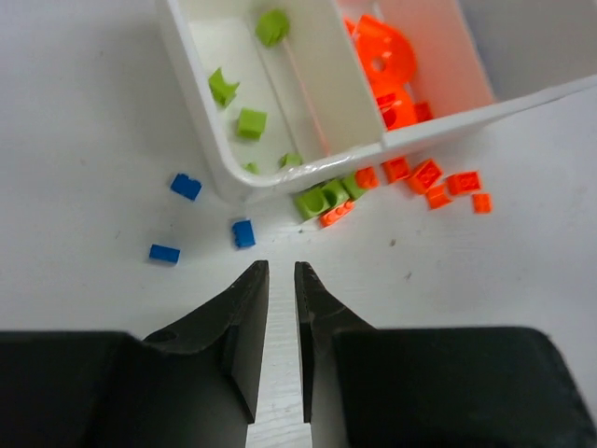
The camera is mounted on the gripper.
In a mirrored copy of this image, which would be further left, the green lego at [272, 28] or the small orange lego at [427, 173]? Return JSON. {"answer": "the small orange lego"}
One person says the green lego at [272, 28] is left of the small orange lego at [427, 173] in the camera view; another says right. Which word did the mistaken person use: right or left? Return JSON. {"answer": "right"}
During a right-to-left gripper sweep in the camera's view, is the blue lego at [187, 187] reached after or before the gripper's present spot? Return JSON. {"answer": "after"}
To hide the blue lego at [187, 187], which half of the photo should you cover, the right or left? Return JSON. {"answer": "left"}
